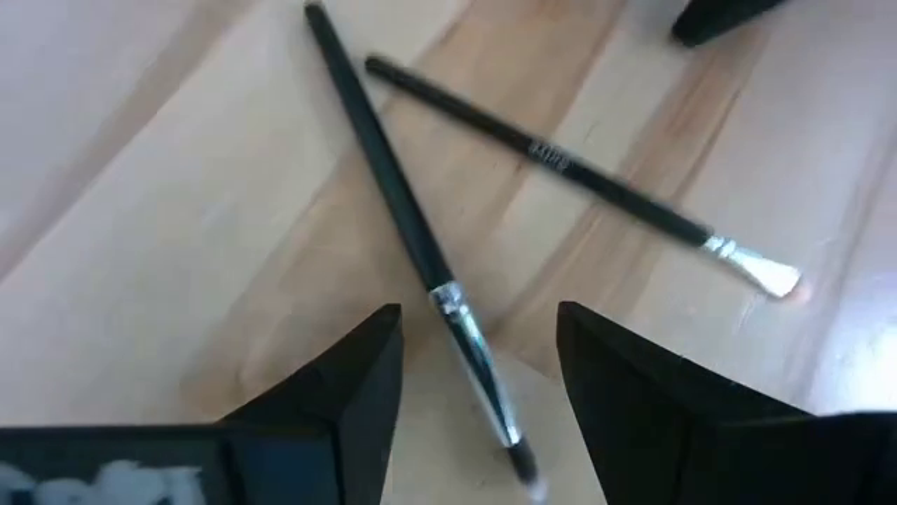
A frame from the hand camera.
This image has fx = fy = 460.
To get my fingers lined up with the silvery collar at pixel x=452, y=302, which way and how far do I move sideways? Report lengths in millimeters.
I'd say 9 millimeters left.
